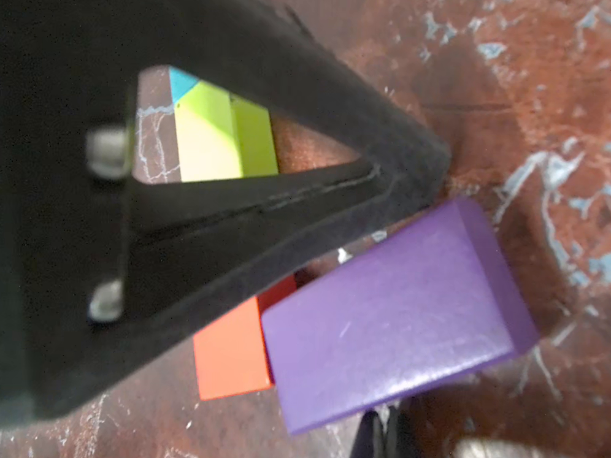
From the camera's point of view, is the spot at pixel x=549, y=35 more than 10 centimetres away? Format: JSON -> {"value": false}
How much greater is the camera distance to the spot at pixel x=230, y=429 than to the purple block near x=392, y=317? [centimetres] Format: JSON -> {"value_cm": 6.1}
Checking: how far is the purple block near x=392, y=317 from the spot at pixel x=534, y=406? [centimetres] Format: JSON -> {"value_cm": 3.2}
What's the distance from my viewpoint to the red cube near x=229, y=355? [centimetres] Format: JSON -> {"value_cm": 12.1}
